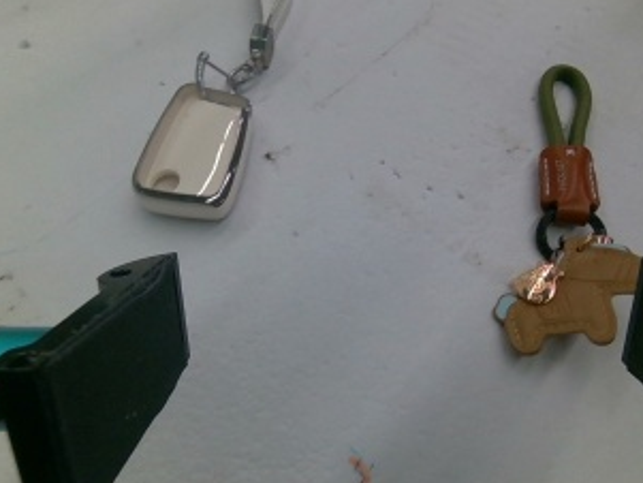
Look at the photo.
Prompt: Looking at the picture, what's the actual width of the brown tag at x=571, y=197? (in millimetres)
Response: 22 millimetres.

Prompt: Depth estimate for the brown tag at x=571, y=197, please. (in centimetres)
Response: 19.3 centimetres.

